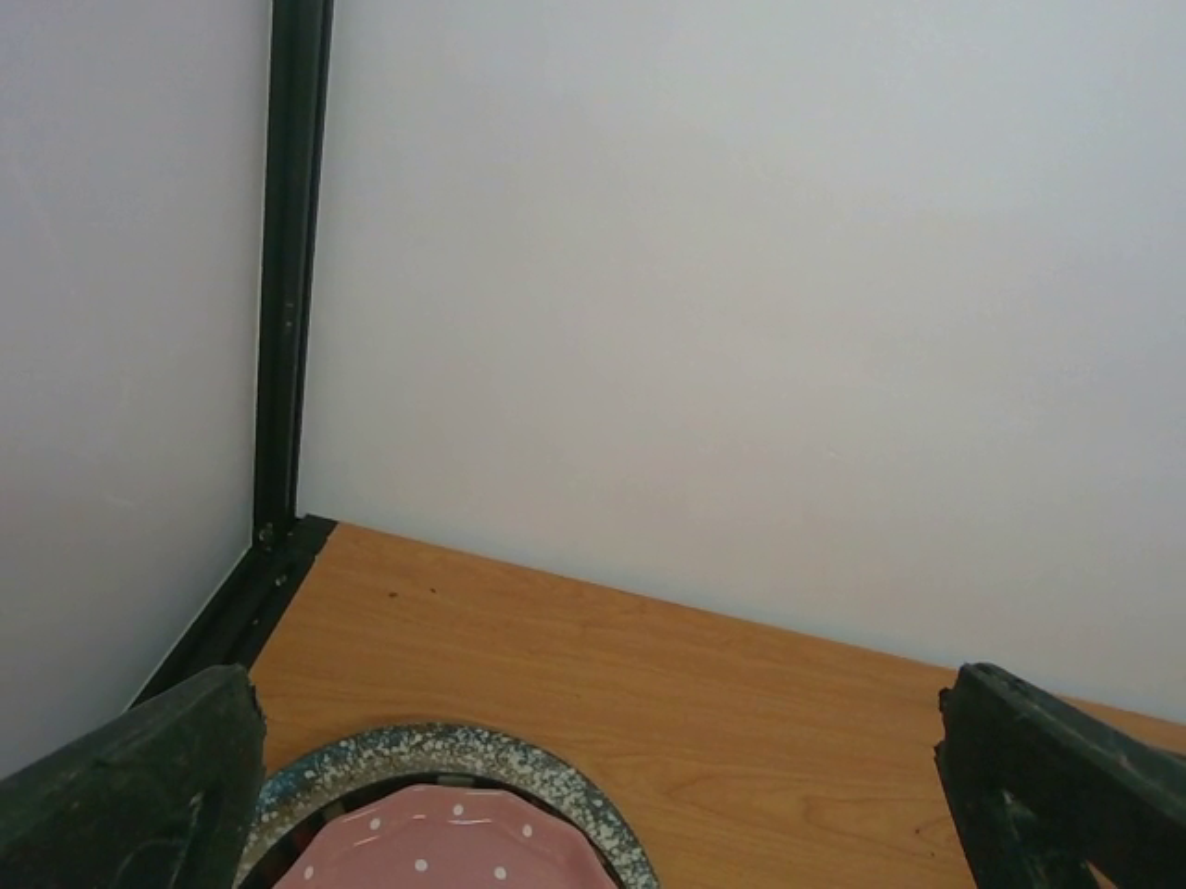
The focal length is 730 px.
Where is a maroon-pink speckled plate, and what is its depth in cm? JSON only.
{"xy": [427, 838], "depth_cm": 40.6}
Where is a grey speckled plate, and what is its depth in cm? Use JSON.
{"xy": [377, 758], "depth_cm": 46.6}
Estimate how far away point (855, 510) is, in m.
0.655
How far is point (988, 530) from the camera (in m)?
0.658
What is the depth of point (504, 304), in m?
0.582
